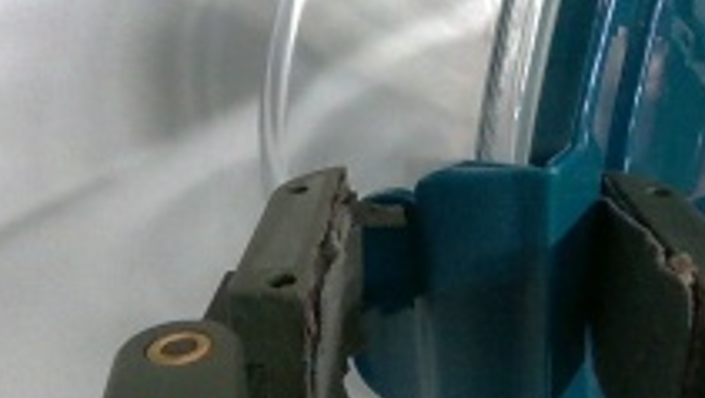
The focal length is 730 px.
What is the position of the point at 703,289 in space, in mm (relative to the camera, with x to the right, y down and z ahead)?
(36, 9, 71)

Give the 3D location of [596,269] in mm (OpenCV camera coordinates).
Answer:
(34, 10, 99)

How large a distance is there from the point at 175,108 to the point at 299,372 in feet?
0.400

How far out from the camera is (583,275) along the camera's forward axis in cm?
9.9

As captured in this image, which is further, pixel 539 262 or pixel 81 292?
pixel 81 292

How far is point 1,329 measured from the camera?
0.141 m

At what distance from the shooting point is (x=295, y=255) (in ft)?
0.276

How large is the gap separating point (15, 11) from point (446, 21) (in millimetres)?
147

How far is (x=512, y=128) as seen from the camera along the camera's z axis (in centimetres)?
10.3

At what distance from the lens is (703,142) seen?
0.173 meters

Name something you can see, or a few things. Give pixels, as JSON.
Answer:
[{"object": "glass bowl", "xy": [415, 8]}]

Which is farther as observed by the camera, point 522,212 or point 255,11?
point 255,11

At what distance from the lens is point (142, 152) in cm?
17.5

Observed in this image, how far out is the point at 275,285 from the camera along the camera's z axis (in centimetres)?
7.8

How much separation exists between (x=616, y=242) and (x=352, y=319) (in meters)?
0.036

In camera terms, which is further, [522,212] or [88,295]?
[88,295]

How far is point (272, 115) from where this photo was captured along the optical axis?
19.7cm
